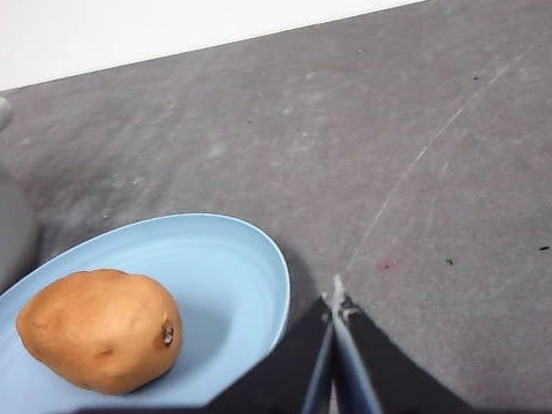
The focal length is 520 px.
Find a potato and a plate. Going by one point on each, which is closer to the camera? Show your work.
Potato: pixel (100, 328), depth ≈ 23.9 cm
Plate: pixel (227, 266), depth ≈ 33.1 cm
Comparison: 23.9 < 33.1
Closer: potato
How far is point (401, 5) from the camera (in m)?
0.726
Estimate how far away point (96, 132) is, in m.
0.590
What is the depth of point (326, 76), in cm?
57.5
